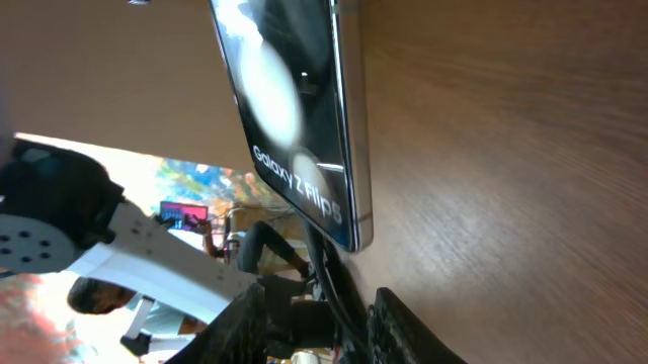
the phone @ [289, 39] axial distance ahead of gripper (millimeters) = 13
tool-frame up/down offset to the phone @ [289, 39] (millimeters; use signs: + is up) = 69
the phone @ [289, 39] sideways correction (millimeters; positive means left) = 7
